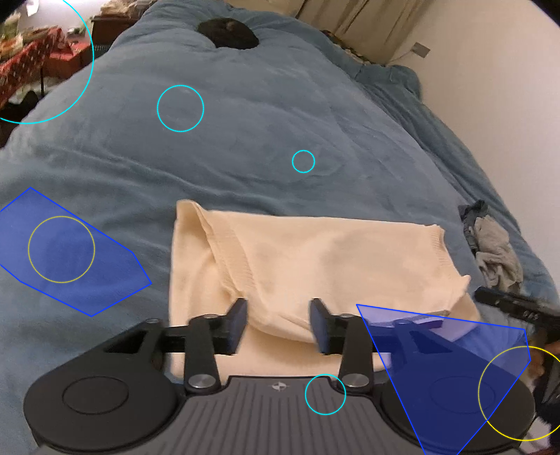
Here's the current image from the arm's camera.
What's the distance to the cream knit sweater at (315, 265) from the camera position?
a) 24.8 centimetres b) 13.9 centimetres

a) 24.8 centimetres

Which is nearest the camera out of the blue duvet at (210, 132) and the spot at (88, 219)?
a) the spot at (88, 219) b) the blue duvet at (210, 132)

a) the spot at (88, 219)

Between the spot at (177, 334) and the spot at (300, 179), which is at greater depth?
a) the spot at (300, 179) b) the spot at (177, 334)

a) the spot at (300, 179)

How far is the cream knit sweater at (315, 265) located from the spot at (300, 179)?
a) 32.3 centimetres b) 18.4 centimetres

b) 18.4 centimetres

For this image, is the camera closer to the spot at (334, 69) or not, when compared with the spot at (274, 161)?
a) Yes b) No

b) No

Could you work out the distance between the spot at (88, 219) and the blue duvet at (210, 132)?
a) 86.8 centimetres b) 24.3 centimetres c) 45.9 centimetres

b) 24.3 centimetres

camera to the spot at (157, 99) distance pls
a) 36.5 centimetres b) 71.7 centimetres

a) 36.5 centimetres

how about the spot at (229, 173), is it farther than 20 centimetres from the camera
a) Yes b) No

a) Yes

